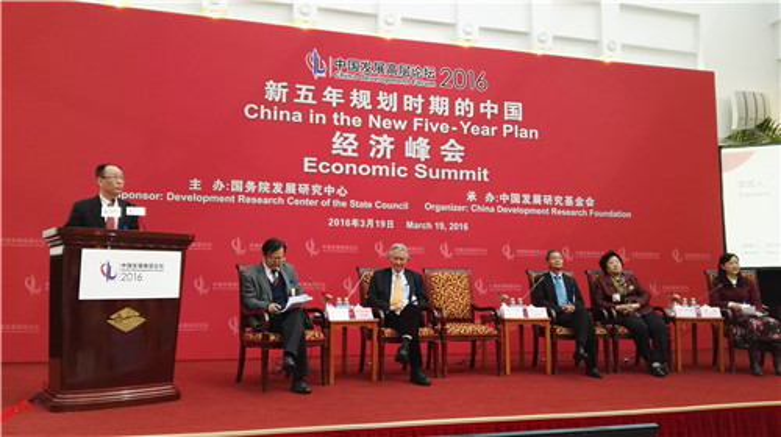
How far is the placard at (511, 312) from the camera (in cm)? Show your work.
Endpoints: (500, 311), (524, 312)
Real size: about 24.1 cm
Size in the image = sqrt((524 - 500)^2 + (312 - 311)^2) = 24 px
Focal length: about 580 px
Depth = focal length * real size / size in the image = 580 * 24.1 / 24 = 582.4 cm
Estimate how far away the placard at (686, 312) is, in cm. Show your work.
Endpoints: (673, 311), (697, 312)
Real size: about 24.9 cm
Size in the image = sqrt((697 - 673)^2 + (312 - 311)^2) = 24 px
Depth = focal length * real size / size in the image = 580 * 24.9 / 24 = 601.8 cm
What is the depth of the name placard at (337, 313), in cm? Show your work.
Endpoints: (325, 312), (349, 311)
Real size: about 21.2 cm
Size in the image = sqrt((349 - 325)^2 + (312 - 311)^2) = 24 px
Depth = focal length * real size / size in the image = 580 * 21.2 / 24 = 512.3 cm
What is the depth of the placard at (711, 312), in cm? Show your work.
Endpoints: (699, 311), (721, 312)
Real size: about 22.7 cm
Size in the image = sqrt((721 - 699)^2 + (312 - 311)^2) = 22 px
Depth = focal length * real size / size in the image = 580 * 22.7 / 22 = 598.5 cm
